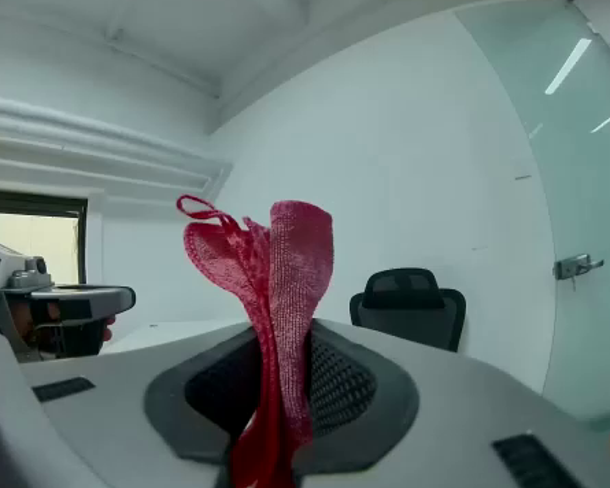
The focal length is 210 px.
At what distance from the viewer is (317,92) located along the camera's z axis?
47.22 inches

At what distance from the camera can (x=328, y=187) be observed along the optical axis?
1201 mm

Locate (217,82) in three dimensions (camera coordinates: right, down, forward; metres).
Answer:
(-1.070, -1.965, 1.959)

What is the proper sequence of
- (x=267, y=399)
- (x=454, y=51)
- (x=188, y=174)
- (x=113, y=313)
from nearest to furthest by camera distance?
(x=267, y=399) → (x=113, y=313) → (x=454, y=51) → (x=188, y=174)

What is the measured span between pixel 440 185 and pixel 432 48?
0.842 metres

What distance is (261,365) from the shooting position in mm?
97

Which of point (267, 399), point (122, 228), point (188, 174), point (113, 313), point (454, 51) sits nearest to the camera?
point (267, 399)

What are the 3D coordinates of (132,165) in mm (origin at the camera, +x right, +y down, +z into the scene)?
(-1331, -576, 1218)

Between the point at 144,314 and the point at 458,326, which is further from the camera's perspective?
the point at 144,314

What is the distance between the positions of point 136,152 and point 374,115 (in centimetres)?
160.8

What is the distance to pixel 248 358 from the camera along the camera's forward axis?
0.087 meters

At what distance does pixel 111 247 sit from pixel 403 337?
6.446 ft

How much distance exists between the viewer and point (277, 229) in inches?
3.84

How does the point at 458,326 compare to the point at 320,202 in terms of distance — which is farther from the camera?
the point at 320,202

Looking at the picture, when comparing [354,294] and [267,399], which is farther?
[354,294]

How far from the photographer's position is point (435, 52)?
2.578 ft

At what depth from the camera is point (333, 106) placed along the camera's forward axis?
1.146 meters

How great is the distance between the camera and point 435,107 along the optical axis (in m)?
0.849

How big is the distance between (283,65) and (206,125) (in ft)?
3.391

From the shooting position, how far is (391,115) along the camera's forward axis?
97.4 centimetres

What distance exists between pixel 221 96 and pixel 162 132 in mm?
906

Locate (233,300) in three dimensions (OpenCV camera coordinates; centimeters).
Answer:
(-58.9, 48.6, 166.7)

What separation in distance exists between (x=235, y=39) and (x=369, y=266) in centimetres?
247.3
